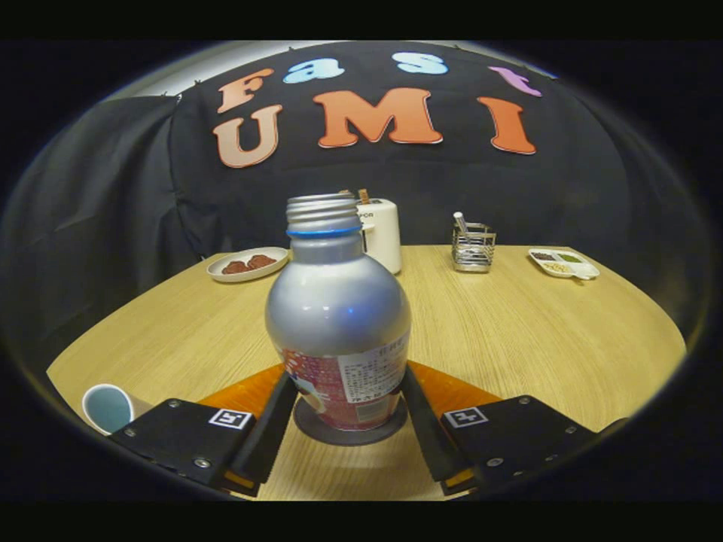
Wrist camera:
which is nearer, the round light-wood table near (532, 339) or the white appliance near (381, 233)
round light-wood table

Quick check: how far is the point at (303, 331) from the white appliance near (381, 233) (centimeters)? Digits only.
44.4

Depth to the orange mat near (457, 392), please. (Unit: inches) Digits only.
3.9

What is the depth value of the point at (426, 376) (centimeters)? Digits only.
12.5

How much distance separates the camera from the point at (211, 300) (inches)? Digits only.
18.1

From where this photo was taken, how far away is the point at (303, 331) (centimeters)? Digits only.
9.2

